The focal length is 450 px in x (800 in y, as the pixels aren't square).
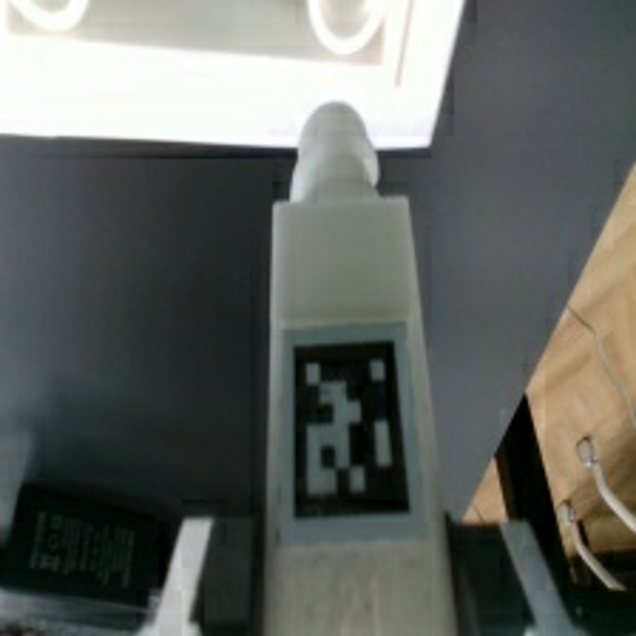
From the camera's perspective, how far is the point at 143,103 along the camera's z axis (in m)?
0.194

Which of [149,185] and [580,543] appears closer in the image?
[149,185]

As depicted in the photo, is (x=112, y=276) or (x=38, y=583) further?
(x=38, y=583)

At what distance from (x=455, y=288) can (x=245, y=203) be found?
0.150m

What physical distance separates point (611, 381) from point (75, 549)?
1882 millimetres

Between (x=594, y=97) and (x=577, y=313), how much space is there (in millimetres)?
1442

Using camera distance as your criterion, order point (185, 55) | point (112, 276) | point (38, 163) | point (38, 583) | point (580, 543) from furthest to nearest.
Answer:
point (580, 543) → point (38, 583) → point (112, 276) → point (38, 163) → point (185, 55)

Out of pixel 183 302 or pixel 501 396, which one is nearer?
pixel 183 302

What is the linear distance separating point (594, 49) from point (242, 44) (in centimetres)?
18.4

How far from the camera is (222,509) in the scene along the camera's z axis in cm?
42.7

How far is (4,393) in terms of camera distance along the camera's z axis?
316 millimetres

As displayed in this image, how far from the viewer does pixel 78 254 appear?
26.6 cm

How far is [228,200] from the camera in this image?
259 mm

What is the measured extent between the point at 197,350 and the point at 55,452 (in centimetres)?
13.7

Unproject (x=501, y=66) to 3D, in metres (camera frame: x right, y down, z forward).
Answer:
(0.094, -0.073, 0.237)

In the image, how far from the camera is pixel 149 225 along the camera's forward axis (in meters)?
0.262

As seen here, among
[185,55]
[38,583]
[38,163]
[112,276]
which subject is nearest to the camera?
[185,55]

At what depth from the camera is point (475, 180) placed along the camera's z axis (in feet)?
0.887

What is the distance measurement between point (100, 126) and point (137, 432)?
0.632 ft

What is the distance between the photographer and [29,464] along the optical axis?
1.181ft

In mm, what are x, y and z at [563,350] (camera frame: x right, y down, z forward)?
(851, 75, 1592)

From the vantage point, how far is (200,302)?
0.295 meters

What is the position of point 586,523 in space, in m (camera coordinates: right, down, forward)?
(1.352, 0.609, 2.307)
